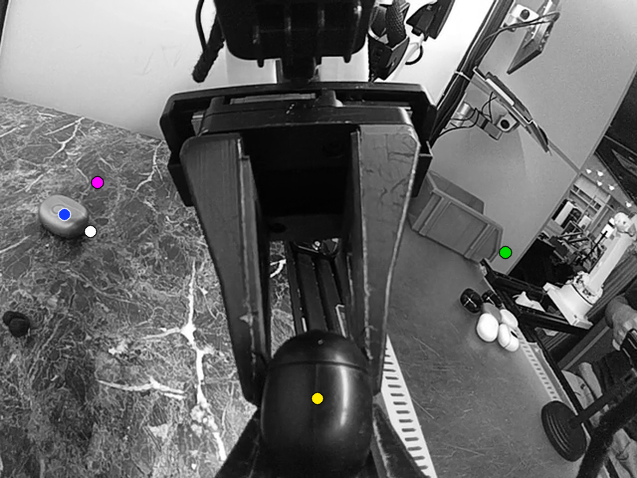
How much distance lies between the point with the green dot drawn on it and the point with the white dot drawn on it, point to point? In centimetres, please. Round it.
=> Around 141 cm
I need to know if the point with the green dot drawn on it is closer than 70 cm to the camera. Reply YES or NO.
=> NO
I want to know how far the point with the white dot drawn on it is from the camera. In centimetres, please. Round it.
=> Around 33 cm
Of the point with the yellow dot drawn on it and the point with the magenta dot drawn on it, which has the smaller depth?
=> The point with the yellow dot drawn on it
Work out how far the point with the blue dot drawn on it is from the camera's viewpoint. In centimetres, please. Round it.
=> Around 30 cm
